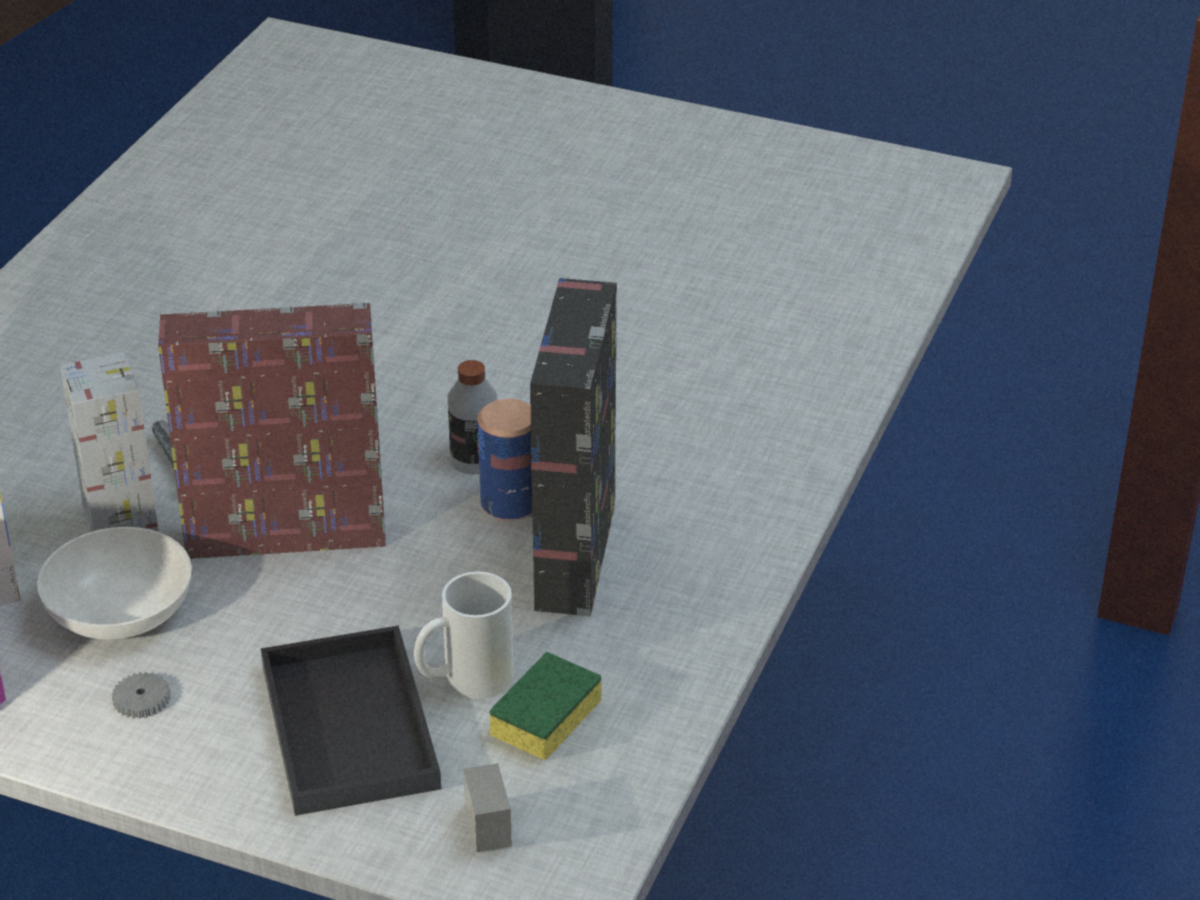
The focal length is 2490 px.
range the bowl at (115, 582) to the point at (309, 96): 1.0 m
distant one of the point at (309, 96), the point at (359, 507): the point at (309, 96)
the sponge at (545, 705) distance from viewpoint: 2.4 m
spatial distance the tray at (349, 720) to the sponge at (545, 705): 0.2 m
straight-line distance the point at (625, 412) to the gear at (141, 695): 0.7 m
